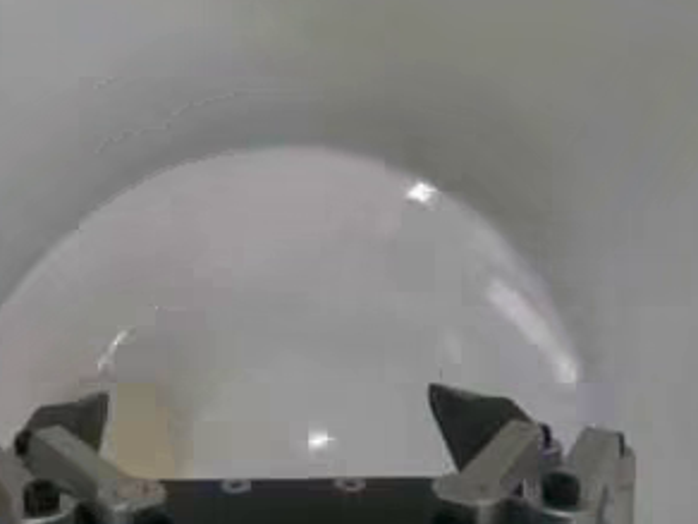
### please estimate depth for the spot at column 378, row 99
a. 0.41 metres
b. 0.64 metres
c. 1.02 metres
a.

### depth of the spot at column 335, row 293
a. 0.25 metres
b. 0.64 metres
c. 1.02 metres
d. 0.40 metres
d.

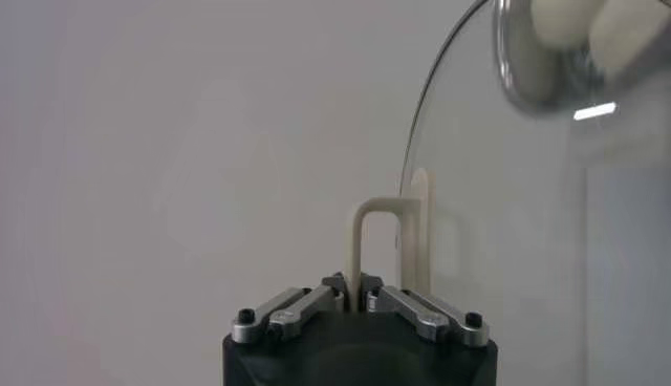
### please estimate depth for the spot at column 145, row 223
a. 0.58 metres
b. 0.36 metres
a.

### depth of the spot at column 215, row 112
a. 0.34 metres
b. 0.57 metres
b.

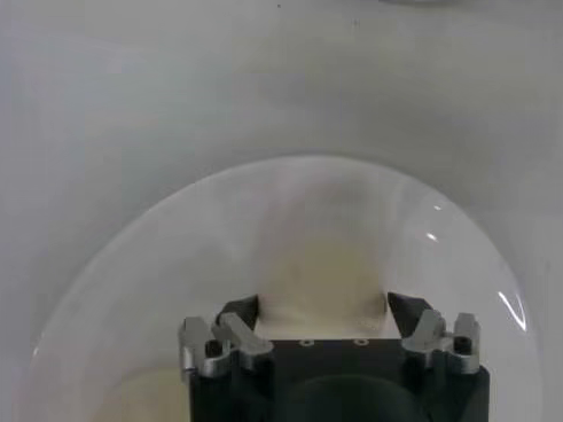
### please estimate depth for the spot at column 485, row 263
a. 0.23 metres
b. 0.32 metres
a.

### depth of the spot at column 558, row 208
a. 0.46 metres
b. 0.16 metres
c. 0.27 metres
c.

